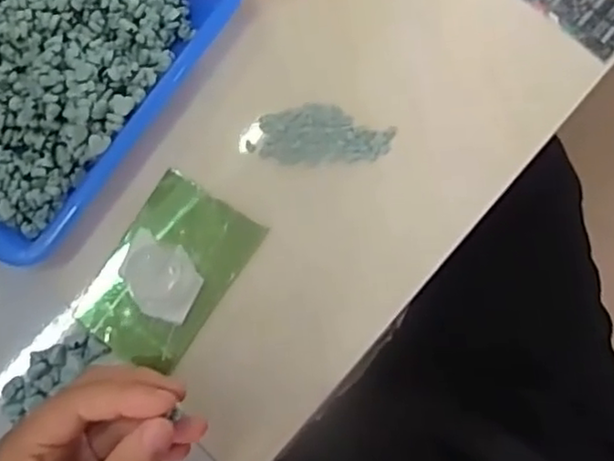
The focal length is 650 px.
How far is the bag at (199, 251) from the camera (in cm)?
36.9
